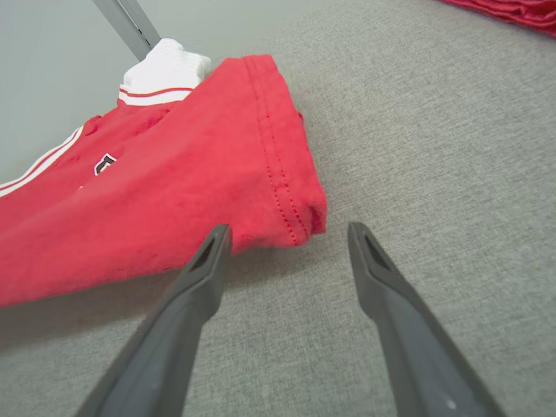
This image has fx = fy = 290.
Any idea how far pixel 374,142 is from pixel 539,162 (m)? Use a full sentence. A string stretched from pixel 374,142 to pixel 539,162 would measure 0.074 meters.
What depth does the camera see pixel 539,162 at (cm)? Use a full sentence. Pixel 539,162 has a depth from the camera of 12.5 centimeters.
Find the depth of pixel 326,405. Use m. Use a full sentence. In camera coordinates, pixel 326,405 has a depth of 0.110 meters.
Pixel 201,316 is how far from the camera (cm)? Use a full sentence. Seen from the camera, pixel 201,316 lies at a depth of 7.9 centimeters.
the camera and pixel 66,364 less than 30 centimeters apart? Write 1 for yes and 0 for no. 1
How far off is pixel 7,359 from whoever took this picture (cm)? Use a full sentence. Pixel 7,359 lies at roughly 18.2 centimeters from the camera.
